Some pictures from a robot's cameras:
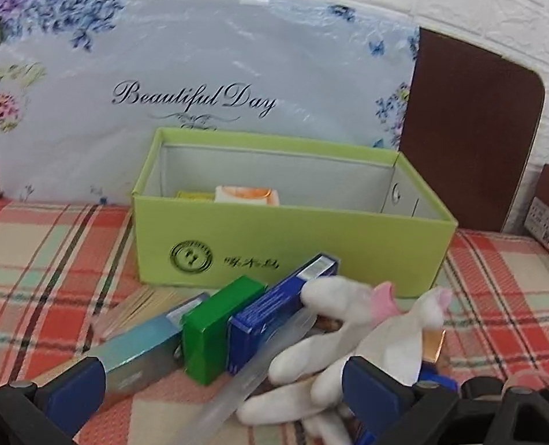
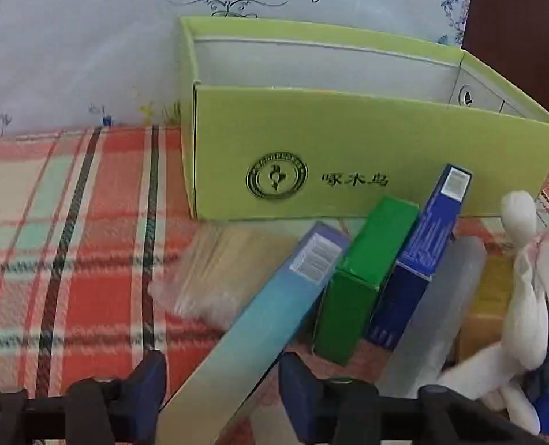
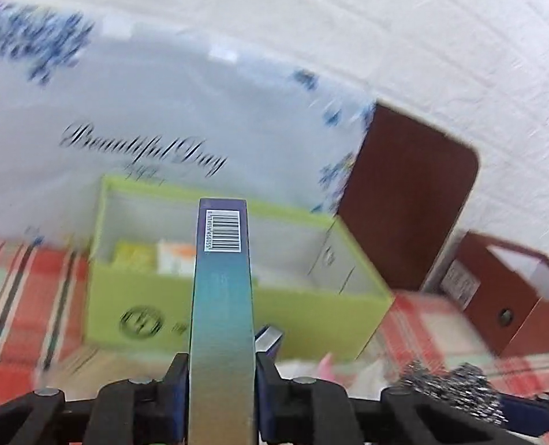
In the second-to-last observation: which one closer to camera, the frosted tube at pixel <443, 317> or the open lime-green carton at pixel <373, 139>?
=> the frosted tube
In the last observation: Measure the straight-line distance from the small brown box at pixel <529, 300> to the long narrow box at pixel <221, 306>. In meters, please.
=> ~0.533 meters
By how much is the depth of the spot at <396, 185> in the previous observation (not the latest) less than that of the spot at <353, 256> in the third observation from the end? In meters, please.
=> 0.095 meters
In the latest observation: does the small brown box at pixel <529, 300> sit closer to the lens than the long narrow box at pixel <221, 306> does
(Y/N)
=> N
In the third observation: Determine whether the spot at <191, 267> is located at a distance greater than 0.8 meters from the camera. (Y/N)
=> N
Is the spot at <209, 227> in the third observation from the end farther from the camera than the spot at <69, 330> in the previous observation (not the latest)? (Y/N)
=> Y
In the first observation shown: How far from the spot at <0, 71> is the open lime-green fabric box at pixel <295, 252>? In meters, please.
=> ~0.366 meters
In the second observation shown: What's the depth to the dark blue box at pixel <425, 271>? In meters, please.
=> ~0.173 meters
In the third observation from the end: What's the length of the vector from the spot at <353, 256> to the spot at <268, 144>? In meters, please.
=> ~0.171 meters
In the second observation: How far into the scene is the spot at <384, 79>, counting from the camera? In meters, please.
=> ~0.385 meters
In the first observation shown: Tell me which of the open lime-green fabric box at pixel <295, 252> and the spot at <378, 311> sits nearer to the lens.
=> the spot at <378, 311>
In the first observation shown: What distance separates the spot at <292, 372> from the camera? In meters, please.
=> ~0.223 meters
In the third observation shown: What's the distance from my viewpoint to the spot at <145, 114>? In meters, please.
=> ~0.406 meters
